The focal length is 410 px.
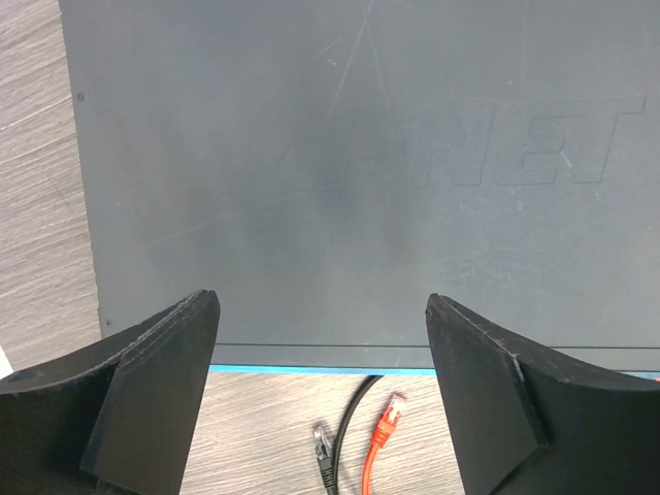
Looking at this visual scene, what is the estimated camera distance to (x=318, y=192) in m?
0.256

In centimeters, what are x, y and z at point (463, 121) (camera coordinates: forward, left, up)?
(23.9, -7.9, 7.6)

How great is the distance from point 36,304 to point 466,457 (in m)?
0.370

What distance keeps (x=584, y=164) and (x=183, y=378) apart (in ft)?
0.792

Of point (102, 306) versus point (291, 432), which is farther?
point (291, 432)

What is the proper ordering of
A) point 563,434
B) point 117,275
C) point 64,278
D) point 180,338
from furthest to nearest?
point 64,278 → point 117,275 → point 180,338 → point 563,434

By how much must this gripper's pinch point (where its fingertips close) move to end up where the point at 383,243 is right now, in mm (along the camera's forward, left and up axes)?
(109, -36, 22)

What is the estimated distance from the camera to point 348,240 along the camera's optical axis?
0.854ft

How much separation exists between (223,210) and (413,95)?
14.0 cm

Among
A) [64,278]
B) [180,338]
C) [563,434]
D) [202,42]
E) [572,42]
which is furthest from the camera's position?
[64,278]

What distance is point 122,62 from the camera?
258 mm

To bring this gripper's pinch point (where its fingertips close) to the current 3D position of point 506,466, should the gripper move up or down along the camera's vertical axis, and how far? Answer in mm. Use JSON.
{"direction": "down", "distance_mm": 28}

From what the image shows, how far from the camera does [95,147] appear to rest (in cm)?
27.1

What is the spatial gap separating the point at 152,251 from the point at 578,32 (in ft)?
0.967

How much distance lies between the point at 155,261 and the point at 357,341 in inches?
5.90

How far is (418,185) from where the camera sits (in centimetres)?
24.8

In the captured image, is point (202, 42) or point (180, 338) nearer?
point (180, 338)

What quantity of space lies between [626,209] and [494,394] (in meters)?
0.208

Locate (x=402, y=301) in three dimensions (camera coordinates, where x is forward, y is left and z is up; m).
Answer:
(0.263, -0.046, -0.034)

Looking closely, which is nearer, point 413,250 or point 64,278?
point 413,250

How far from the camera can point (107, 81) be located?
261mm

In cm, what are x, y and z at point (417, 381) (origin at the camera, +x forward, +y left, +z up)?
(31.4, -6.7, -10.2)

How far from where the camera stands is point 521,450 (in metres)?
0.079

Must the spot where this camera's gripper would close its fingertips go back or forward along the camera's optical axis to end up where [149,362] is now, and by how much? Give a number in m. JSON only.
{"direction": "back", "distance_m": 0.058}

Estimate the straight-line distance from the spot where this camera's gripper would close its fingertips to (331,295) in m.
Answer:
0.120

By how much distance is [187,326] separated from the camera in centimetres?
11.6

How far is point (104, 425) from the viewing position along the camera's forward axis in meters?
0.073
